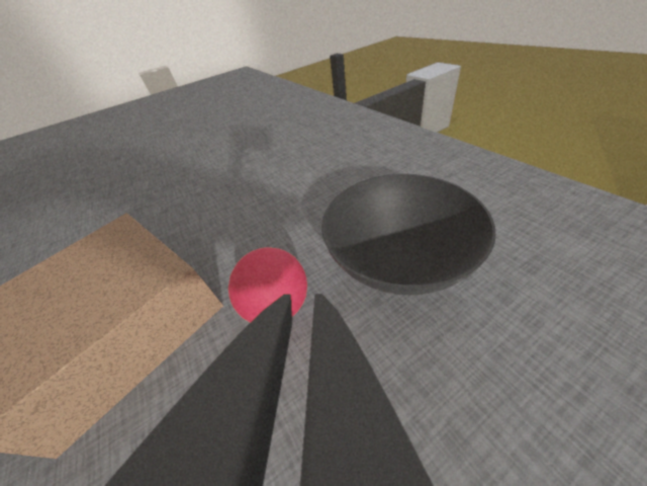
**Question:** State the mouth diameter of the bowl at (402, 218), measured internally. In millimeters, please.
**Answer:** about 137 mm

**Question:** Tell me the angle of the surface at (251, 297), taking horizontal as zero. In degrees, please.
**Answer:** about 49 degrees

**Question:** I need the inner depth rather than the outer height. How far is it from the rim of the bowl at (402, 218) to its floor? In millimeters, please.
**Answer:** about 54 mm

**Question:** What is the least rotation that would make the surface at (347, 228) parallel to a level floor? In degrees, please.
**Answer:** about 53 degrees

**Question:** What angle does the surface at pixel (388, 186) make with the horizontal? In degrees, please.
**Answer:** about 69 degrees

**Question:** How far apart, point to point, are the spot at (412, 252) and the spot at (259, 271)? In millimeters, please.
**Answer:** about 157 mm

